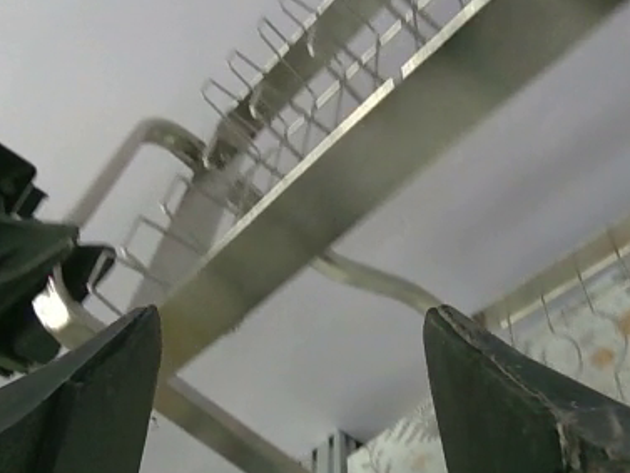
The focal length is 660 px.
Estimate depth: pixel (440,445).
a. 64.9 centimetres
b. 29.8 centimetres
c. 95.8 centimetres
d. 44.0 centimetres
a
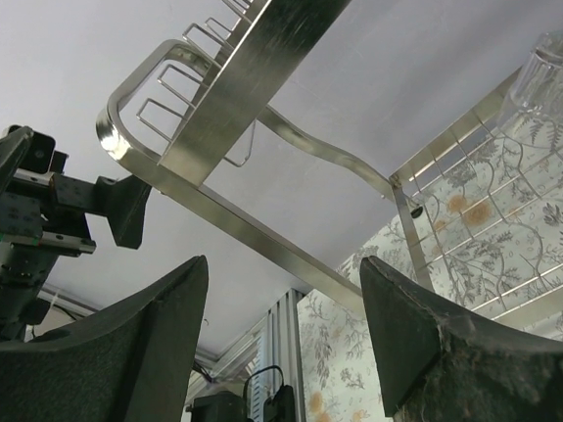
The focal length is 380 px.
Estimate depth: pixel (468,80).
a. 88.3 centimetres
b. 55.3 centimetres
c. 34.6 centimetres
b
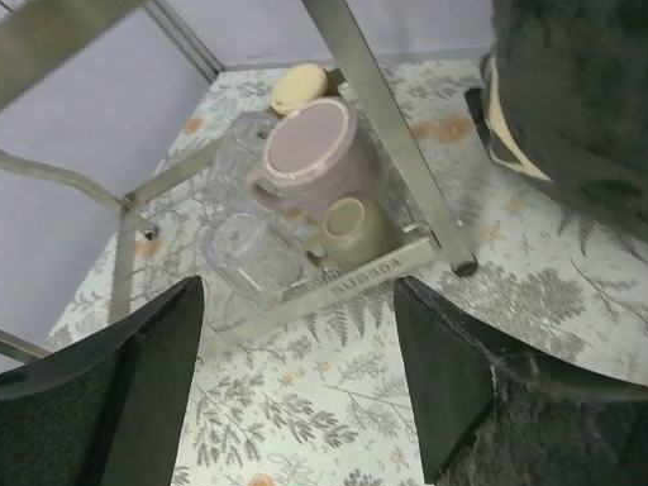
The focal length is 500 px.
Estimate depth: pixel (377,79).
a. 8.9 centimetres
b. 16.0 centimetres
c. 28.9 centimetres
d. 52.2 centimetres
c
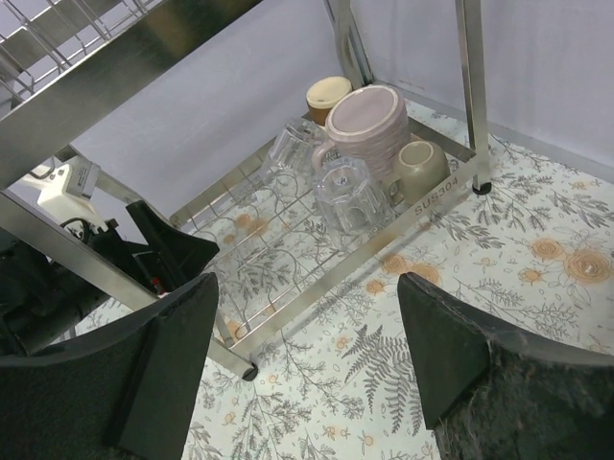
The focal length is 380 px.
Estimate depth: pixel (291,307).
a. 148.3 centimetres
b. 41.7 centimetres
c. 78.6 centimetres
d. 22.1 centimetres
b
